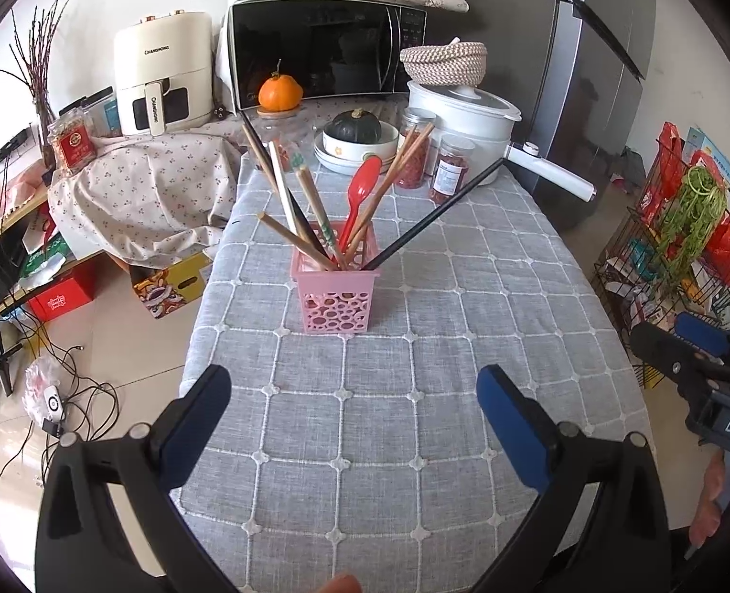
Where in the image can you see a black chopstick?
(436, 214)

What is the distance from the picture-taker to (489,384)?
0.315ft

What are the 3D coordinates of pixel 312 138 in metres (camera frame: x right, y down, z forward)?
(-0.109, -0.333, 0.549)

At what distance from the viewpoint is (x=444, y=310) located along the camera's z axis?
35.0cm

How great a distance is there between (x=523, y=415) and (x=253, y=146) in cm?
25.7

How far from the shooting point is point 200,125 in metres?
0.50

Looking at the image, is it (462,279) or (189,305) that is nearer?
(462,279)

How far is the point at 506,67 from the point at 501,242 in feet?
1.65

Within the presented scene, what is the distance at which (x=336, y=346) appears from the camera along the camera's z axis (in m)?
0.31

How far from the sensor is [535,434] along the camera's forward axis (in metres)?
0.07

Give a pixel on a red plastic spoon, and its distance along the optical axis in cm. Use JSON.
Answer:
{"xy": [361, 190], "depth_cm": 22.0}

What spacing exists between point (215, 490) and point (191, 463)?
0.20 metres

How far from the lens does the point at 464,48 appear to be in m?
0.35

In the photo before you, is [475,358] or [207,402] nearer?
[207,402]

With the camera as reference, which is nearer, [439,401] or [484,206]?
[439,401]

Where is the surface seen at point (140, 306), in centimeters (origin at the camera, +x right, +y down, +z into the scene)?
(-63.8, 3.4, 66.1)

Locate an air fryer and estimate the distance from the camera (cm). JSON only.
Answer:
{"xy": [160, 75], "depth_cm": 34.8}

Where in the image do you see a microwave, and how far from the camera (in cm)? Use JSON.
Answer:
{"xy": [318, 47], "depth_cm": 43.6}

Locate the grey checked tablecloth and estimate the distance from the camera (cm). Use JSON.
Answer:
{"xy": [413, 415], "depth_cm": 26.6}

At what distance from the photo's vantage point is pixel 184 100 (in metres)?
0.42

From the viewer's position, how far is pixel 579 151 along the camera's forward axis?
0.61m

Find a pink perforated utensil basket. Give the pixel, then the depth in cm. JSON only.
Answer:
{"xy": [337, 300], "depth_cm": 27.4}

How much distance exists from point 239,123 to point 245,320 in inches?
18.16
